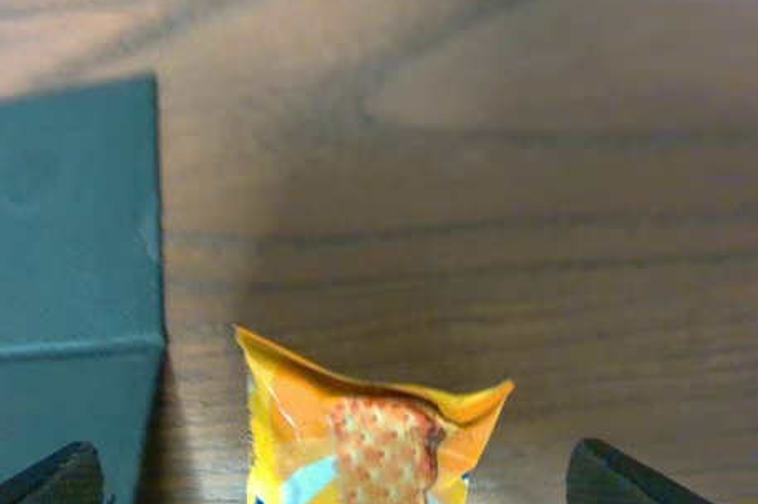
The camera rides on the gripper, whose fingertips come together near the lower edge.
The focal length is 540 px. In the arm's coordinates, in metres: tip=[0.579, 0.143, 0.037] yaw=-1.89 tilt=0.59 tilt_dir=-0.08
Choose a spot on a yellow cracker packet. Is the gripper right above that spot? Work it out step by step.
Yellow cracker packet: at (367, 451)
Spot straight below the gripper: (336, 469)
Offset right in the image ≈ 0.005 m
Offset up in the image ≈ 0.004 m
Image right, in the arm's axes = (cos(yaw), sin(yaw)) = (cos(-1.89), sin(-1.89)) = (-0.314, -0.949)
Image up, in the arm's axes = (-sin(yaw), cos(yaw)) = (0.949, -0.314)
Move = offset right · image right + offset up · image up = 0.005 · (-0.314, -0.949) + 0.004 · (0.949, -0.314) = (0.002, -0.006) m
Target = tip + move = (0.579, 0.143) + (0.002, -0.006) = (0.581, 0.137) m
Distance to move = √(0.002² + (-0.006)²) = 0.006 m
Lined up (within 0.02 m)? 0.006 < 0.02, so yes
